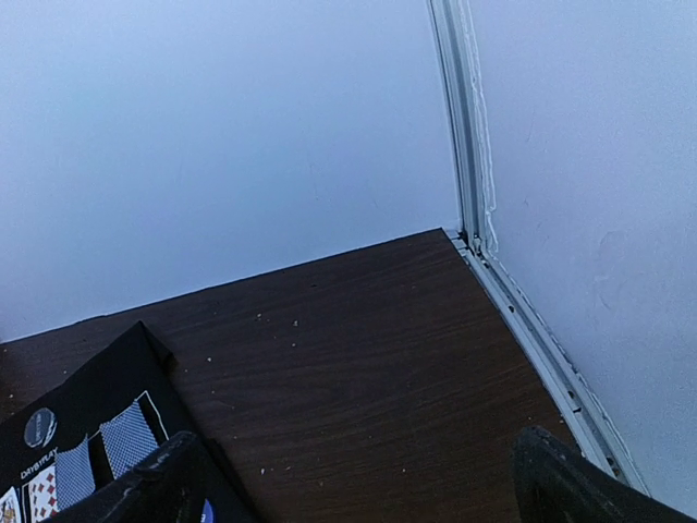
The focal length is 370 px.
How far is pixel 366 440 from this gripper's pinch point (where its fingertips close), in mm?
207

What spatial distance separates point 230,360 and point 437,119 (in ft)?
1.309

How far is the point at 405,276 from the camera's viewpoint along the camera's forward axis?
454 mm

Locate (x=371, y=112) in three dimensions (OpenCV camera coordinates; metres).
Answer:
(0.023, -0.188, 0.451)

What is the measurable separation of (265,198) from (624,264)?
427 millimetres

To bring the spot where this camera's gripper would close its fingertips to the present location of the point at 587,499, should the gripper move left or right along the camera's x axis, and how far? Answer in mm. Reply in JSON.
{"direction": "right", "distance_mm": 47}

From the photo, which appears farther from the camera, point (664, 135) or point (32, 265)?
point (32, 265)

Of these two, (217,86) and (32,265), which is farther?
(32,265)

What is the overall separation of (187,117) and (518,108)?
15.65 inches

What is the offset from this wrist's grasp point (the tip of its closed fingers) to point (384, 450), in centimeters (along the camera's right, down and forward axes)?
(2.3, 9.7, 17.3)

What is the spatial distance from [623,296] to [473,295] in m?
0.179

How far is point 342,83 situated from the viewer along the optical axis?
16.88 inches

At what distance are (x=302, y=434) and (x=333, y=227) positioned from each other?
0.302 meters

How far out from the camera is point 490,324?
35.2 centimetres

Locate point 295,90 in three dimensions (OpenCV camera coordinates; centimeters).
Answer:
(-7.3, -21.0, 42.7)

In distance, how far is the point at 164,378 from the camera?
0.366 metres

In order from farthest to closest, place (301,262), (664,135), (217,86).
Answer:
1. (301,262)
2. (217,86)
3. (664,135)

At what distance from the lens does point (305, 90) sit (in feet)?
1.405

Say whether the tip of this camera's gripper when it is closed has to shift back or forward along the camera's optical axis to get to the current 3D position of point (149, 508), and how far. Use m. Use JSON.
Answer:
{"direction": "back", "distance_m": 0.030}

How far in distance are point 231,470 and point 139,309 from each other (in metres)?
0.369

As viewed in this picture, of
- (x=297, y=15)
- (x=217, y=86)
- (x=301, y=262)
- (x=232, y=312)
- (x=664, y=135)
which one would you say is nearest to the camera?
(x=664, y=135)

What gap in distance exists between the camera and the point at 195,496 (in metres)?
0.084

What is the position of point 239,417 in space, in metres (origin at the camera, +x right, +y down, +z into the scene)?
(-0.110, 0.152, 0.320)

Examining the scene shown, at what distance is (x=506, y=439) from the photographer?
24.5 centimetres

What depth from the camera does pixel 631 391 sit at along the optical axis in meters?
0.230

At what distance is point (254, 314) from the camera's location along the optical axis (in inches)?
17.92

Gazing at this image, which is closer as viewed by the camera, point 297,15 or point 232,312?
point 297,15
